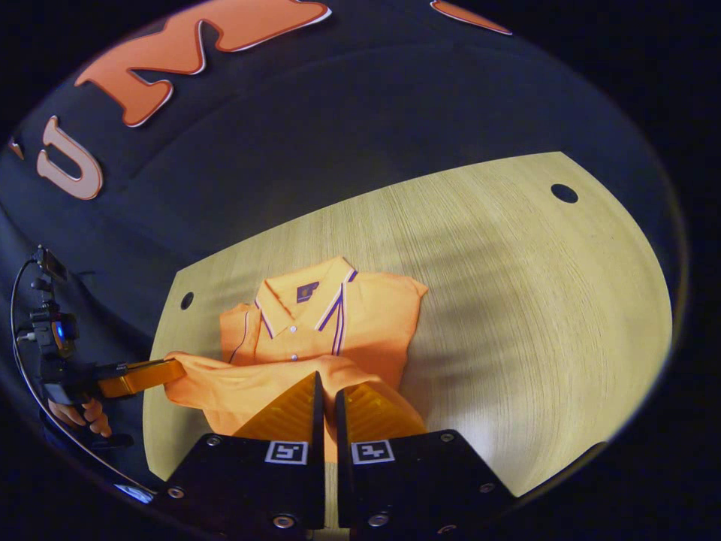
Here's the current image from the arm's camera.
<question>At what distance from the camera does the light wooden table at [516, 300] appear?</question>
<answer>23.8 cm</answer>
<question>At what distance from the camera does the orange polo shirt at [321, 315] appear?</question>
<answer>30.9 cm</answer>
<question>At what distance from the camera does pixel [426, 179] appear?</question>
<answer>41.3 cm</answer>
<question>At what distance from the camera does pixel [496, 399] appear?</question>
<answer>18.3 cm</answer>
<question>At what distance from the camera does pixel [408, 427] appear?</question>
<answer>8.1 cm</answer>
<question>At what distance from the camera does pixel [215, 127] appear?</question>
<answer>25.6 cm</answer>
